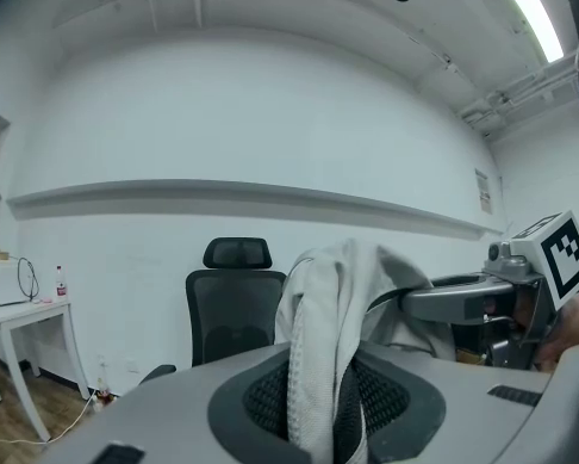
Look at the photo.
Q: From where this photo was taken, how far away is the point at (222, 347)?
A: 77.7 cm.
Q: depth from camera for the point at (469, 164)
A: 144.4 cm.
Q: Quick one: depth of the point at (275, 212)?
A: 110.1 cm.
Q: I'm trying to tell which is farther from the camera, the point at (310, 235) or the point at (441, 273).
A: The point at (441, 273).
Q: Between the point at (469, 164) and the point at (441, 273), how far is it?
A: 140.3 cm.
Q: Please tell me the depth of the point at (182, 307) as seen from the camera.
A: 90.9 cm.
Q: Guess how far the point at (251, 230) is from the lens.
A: 105.8 cm.
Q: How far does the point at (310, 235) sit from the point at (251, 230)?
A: 35.5 cm.
